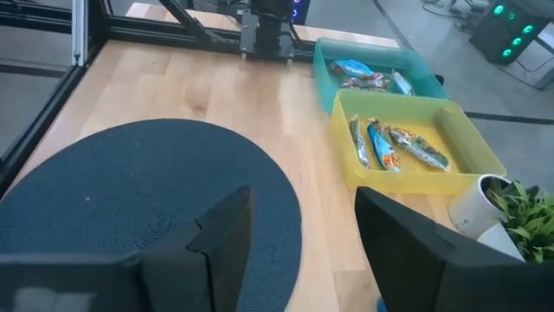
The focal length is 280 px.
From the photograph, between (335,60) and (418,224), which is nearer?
(418,224)

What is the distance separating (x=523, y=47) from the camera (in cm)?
290.2

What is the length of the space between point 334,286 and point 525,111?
3.06 metres

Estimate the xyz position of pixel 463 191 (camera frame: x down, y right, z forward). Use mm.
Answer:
(62, 316, 465)

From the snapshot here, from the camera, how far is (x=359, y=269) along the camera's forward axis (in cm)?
36.9

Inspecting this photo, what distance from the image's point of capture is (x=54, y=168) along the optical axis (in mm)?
383

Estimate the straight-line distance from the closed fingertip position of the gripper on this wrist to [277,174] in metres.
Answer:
0.34

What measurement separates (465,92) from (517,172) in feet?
2.96

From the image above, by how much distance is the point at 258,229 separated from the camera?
1.246 ft

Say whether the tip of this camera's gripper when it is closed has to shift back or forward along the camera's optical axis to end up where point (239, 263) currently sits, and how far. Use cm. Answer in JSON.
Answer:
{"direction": "back", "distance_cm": 2.4}

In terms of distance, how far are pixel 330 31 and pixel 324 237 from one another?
24.79 inches

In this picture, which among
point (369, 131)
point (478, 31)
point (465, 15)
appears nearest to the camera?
point (369, 131)

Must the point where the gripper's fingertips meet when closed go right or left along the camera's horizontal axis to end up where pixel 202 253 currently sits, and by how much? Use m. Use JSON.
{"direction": "left", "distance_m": 0.026}

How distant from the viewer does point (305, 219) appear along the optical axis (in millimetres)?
404

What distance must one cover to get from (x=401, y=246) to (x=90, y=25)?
0.69 meters

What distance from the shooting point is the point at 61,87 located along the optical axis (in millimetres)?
484

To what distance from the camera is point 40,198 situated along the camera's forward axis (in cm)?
35.3

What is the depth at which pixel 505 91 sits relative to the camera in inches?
103.67

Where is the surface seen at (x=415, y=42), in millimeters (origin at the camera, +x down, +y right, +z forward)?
(-1207, 1495, 2973)

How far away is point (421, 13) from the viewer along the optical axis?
353.7 centimetres

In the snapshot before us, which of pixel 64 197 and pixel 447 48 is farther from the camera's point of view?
pixel 447 48

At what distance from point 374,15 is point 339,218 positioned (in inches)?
136.69

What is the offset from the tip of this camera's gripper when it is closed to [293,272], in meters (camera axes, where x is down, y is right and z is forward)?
(0.130, 0.011, 0.241)

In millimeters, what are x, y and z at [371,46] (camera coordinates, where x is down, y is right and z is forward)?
(-262, 232, 673)

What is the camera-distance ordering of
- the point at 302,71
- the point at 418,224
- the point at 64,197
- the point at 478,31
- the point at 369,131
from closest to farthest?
the point at 418,224 → the point at 64,197 → the point at 369,131 → the point at 302,71 → the point at 478,31

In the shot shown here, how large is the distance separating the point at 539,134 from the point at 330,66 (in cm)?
257.1

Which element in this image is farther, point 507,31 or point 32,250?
point 507,31
